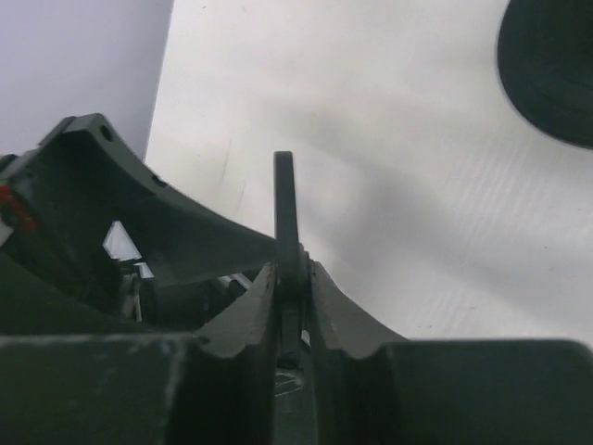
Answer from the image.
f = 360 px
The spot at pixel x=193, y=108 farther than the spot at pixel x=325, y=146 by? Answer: Around 153 mm
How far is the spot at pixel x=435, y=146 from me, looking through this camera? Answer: Around 218 mm
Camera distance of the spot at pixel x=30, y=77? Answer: Around 468 mm
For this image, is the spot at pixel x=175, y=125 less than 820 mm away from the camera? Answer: Yes
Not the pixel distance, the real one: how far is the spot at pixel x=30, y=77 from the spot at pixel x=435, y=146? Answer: Around 521 mm
